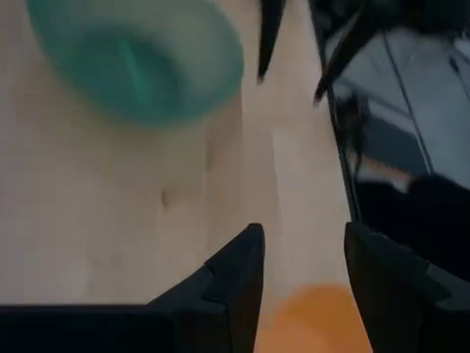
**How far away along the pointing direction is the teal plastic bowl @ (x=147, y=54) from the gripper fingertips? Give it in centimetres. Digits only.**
25.1

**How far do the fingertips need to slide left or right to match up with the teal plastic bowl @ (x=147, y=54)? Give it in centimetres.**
14.4 to the left

